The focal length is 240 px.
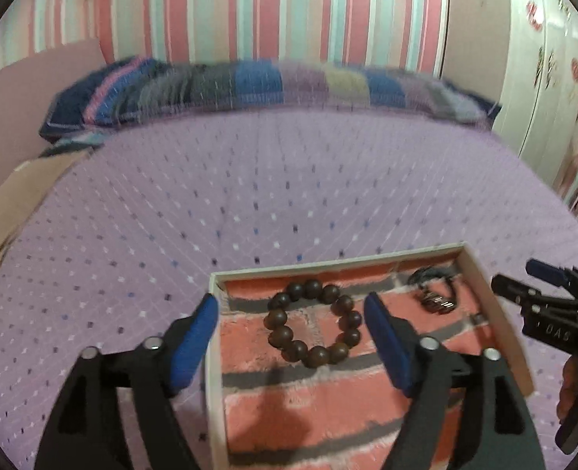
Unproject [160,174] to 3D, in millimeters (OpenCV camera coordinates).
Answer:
(-264, -122, 434)

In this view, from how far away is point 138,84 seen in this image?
2.387ft

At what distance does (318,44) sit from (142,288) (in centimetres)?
146.7

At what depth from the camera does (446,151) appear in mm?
567

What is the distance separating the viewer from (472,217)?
1.184 ft

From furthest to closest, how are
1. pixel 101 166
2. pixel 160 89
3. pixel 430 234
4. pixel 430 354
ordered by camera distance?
pixel 160 89
pixel 101 166
pixel 430 234
pixel 430 354

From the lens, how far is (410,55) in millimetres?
1079

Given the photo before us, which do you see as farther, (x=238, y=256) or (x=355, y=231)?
(x=355, y=231)

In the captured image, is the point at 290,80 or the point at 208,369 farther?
the point at 290,80

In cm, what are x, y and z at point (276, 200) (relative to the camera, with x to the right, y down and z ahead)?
(-2.0, -5.3, 37.0)

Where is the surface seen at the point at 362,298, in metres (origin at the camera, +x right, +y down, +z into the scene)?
(0.082, 0.071, 0.253)

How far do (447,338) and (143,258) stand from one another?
1.293 feet

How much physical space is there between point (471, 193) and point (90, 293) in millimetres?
721

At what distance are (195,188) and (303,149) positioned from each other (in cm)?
24.4

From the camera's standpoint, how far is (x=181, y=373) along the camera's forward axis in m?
0.067

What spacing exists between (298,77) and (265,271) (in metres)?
0.762

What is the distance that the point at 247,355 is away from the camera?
0.206 m

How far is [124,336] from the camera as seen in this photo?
0.668ft

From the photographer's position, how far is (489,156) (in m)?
0.614

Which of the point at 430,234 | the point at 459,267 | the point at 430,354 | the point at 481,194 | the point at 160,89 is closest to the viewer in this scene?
the point at 430,354

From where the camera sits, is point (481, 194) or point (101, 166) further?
point (101, 166)

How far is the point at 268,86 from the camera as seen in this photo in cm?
70.8

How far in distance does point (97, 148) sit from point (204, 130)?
40.9 cm
